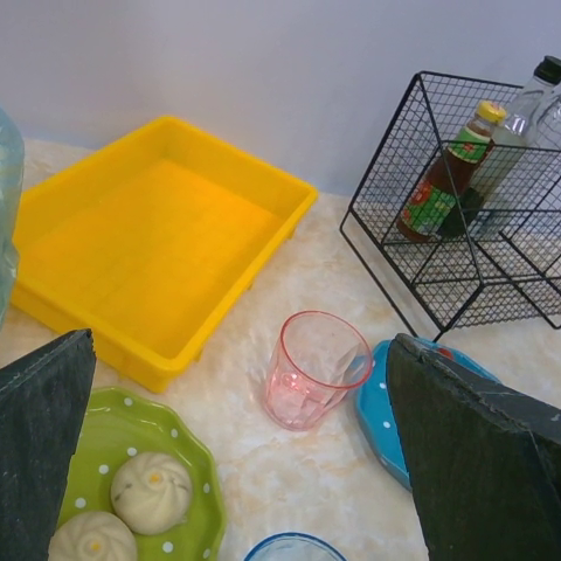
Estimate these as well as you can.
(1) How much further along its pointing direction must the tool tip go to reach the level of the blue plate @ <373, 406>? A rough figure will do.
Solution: roughly 15 cm
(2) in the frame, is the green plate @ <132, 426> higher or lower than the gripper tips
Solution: lower
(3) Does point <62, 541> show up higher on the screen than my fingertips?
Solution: no
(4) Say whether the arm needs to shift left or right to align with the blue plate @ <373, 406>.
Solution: right
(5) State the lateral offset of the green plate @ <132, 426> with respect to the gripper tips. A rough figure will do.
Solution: left 9 cm
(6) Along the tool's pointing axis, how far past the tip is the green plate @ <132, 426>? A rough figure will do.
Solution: roughly 10 cm
